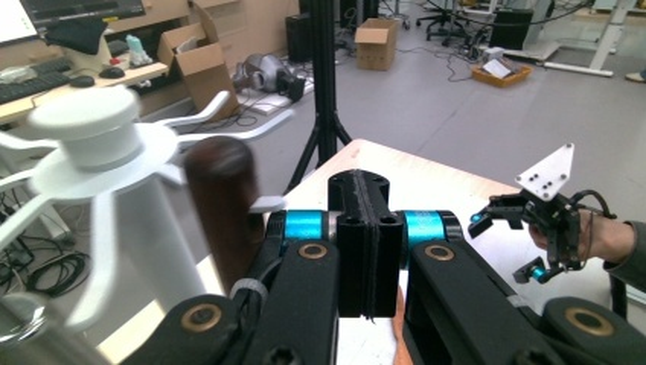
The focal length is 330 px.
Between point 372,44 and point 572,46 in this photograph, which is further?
point 572,46

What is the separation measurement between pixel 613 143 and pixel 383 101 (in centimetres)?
145.2

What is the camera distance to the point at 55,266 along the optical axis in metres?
1.375

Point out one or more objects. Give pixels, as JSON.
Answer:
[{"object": "dark brown handle", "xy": [224, 213]}]

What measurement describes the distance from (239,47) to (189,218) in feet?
6.245

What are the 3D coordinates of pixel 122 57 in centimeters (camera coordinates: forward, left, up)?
(156.0, 95.5, 59.5)

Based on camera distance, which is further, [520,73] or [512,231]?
[520,73]

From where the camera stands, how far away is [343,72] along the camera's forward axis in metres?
3.057

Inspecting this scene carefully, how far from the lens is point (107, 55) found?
1431 mm

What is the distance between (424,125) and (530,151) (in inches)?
25.30

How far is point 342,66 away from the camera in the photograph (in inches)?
126.07

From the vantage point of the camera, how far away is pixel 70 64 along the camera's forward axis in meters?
1.407

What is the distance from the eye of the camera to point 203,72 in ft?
7.022

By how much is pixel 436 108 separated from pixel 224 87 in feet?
4.973

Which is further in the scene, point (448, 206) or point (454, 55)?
point (454, 55)

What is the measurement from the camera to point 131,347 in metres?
0.482

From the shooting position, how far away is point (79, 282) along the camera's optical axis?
4.317 feet

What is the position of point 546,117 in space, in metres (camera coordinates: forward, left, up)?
(2.224, -1.509, 0.435)
